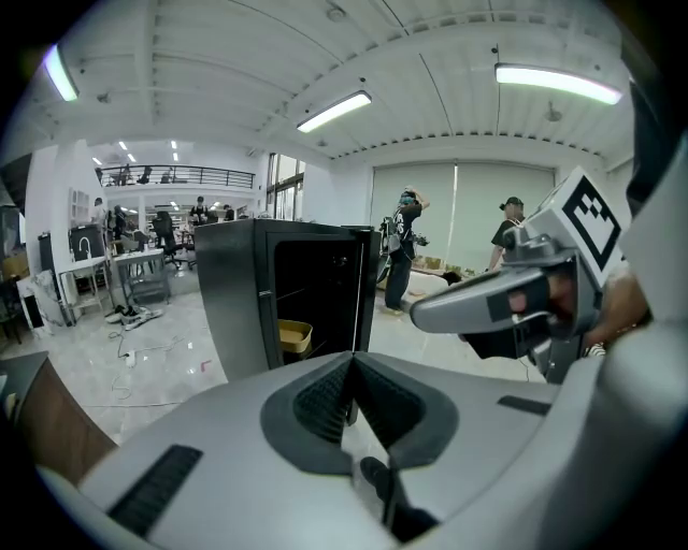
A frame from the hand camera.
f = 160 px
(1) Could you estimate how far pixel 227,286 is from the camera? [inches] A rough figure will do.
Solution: I'd estimate 11 inches.
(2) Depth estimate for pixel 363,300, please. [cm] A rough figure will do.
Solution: The depth is 55 centimeters.
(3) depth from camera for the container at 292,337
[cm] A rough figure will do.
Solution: I'd estimate 53 centimeters.
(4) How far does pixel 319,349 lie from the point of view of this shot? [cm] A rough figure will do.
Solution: Roughly 53 centimeters.
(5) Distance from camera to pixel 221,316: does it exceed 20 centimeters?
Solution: Yes.
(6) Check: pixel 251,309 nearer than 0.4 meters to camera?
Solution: Yes.
